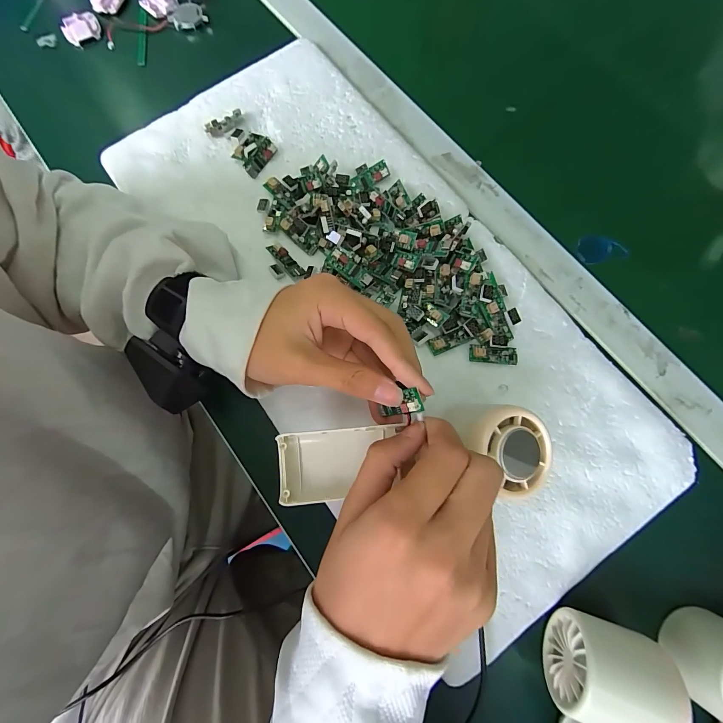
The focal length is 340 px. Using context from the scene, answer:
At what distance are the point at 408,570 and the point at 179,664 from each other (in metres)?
0.278

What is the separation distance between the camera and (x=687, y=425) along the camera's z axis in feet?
0.887

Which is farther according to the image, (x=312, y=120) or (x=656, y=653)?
(x=312, y=120)

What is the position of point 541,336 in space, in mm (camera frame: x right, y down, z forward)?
(149, -21, 280)

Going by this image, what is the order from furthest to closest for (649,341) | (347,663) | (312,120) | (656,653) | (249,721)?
1. (312,120)
2. (649,341)
3. (249,721)
4. (656,653)
5. (347,663)

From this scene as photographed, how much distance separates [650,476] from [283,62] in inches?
19.99

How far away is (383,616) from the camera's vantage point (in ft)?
0.482

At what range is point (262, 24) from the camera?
0.377 metres

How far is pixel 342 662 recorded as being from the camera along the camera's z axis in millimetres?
149

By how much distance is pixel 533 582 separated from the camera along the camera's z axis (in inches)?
9.45

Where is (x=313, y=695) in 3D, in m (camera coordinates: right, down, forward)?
(-0.021, 0.147, 0.148)

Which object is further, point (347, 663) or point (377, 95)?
point (377, 95)

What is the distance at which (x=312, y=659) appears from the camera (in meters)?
0.154

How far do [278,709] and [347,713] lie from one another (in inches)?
1.44

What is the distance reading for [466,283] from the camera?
27.2 cm

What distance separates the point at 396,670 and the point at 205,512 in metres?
0.299

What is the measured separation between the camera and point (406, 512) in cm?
14.7

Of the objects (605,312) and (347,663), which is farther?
(605,312)

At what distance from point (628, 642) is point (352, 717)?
18.7cm

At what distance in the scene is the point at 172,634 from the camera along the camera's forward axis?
305mm

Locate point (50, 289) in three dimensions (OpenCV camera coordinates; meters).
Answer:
(-0.233, -0.054, 0.253)

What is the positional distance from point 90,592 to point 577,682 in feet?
0.974

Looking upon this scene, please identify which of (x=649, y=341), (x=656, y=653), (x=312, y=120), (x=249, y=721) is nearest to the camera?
(x=656, y=653)
